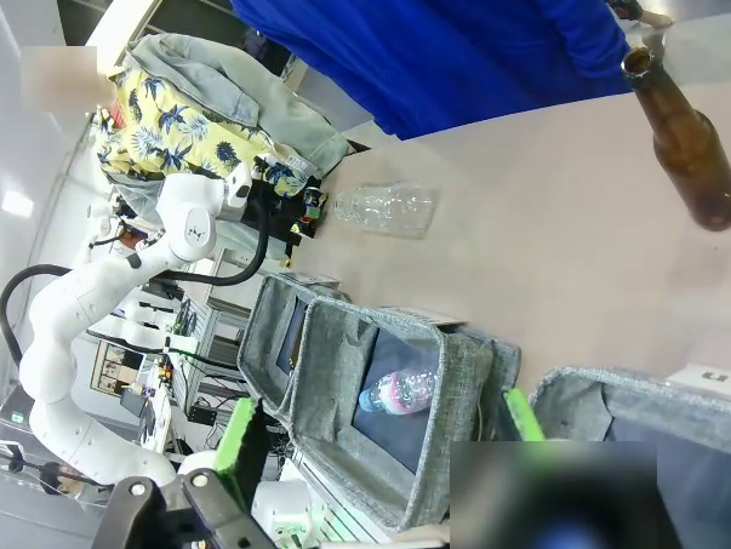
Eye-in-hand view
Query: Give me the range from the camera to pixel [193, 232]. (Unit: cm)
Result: The depth is 75.7 cm.
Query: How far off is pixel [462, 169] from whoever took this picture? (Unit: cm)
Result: That's 62.5 cm.
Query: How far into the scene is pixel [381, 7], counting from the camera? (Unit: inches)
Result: It's 20.6 in away.
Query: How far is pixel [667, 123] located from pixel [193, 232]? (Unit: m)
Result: Estimated: 0.738 m.
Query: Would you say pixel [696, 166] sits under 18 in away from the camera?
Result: Yes
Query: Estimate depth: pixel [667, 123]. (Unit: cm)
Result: Somewhere near 22.2 cm.
